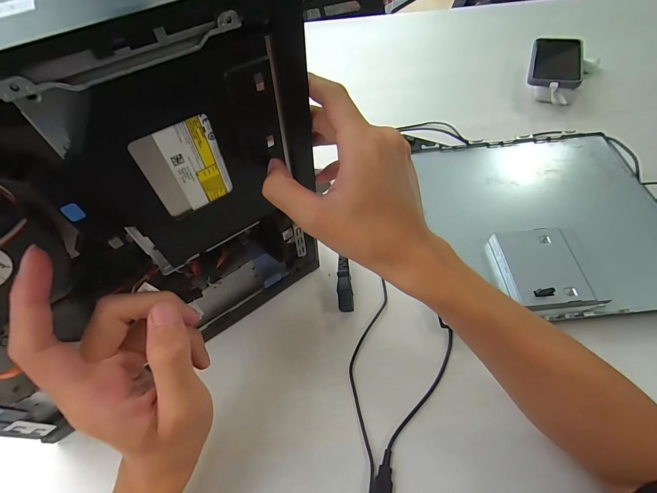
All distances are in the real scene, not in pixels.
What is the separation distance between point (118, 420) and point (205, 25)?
0.210 meters

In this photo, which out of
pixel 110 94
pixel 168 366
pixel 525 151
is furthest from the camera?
pixel 525 151

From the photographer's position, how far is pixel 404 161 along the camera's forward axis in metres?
0.209

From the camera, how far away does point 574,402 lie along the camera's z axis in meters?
0.217

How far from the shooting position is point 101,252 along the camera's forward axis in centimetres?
28.7

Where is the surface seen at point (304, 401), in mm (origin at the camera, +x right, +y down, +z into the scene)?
(-24, 155, 317)

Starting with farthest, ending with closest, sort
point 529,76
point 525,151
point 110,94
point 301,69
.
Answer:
point 529,76 → point 525,151 → point 301,69 → point 110,94

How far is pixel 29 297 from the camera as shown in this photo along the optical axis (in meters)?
0.157

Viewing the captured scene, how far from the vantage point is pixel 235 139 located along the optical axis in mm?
209

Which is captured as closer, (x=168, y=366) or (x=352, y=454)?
(x=168, y=366)

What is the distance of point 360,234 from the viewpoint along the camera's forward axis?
0.203 metres

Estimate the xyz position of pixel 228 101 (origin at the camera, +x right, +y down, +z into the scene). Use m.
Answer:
(-0.059, -0.085, 0.187)

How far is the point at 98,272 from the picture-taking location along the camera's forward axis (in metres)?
0.296

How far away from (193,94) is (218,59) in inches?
0.90

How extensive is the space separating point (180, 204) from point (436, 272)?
179 millimetres

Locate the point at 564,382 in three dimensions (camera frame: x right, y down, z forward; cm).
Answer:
(16.0, 9.2, 21.5)

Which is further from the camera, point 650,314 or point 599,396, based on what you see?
point 650,314

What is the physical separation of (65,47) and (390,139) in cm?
16.4

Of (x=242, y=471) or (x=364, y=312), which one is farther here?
(x=364, y=312)

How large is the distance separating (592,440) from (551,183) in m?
0.325

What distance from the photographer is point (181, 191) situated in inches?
8.30

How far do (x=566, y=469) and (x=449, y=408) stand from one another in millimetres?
94

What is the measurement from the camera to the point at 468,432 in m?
0.290
